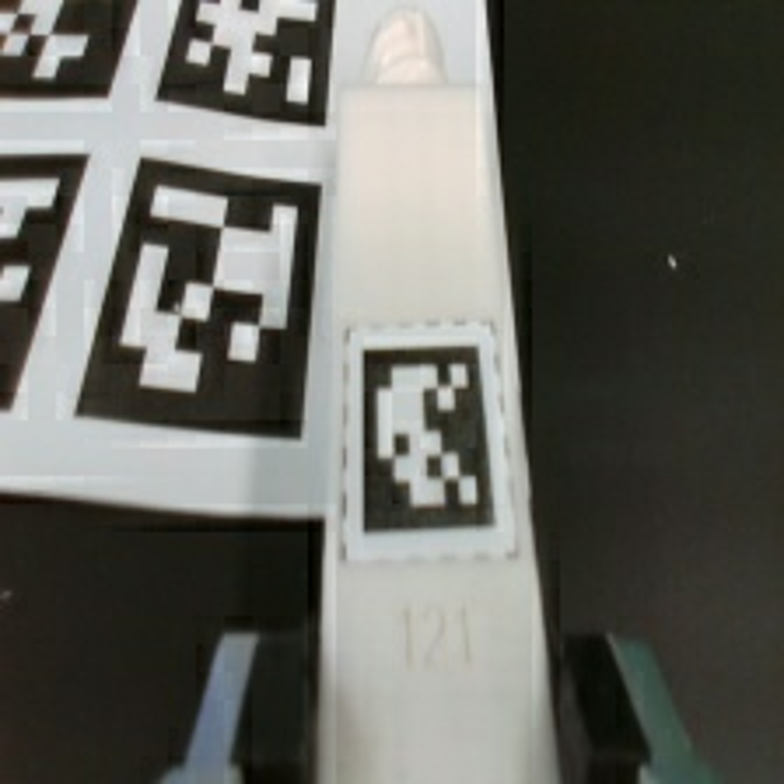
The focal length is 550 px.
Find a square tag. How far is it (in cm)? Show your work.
Position in the image: (425, 432)
Endpoints: (348, 442), (502, 442)
Size in pixels = 502 - 348 = 154 px
Real size ≈ 2.3 cm
Depth = focal length · real size / size in pixels = 550 · 2.3 / 154 = 8.2 cm
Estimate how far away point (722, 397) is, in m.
0.131
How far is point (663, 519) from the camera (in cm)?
11.8
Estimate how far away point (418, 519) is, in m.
0.081
